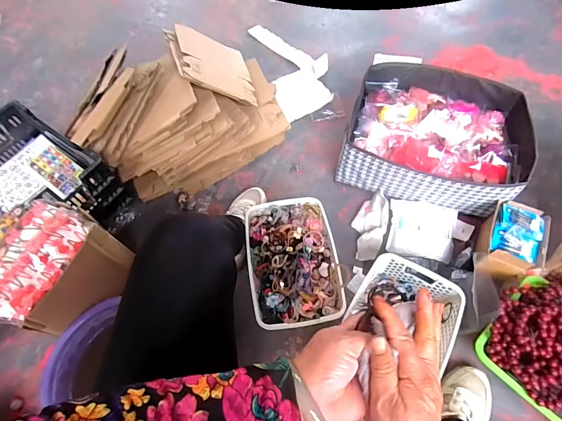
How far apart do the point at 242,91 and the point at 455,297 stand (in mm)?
778

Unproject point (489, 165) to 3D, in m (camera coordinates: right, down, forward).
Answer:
(0.505, -0.110, 0.828)

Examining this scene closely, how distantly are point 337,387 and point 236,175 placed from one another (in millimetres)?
780

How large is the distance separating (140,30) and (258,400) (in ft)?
5.025

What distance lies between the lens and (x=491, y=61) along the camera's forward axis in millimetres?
1222

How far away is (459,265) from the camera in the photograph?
77.2 centimetres

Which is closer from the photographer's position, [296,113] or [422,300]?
[422,300]

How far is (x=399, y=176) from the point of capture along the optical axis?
80.2cm

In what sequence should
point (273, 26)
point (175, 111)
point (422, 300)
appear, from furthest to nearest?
1. point (273, 26)
2. point (175, 111)
3. point (422, 300)

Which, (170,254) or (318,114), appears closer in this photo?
(170,254)

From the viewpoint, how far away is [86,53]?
1.325 m

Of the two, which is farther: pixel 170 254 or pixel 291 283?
pixel 291 283

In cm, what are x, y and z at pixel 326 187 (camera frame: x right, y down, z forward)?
(13.0, -6.7, 96.6)

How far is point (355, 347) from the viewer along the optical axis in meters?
0.309

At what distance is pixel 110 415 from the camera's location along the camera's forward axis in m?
0.262

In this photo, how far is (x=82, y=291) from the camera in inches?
27.91

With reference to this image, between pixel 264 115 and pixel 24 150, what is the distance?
0.711 meters

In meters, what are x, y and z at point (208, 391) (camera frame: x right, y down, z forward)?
(-0.061, 0.152, 0.283)

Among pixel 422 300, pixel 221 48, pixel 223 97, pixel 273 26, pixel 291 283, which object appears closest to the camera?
pixel 422 300

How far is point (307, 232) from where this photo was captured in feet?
2.602

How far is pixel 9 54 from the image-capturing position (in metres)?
1.286

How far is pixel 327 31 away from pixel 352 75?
0.946ft

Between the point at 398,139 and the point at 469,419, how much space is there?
1.996 feet
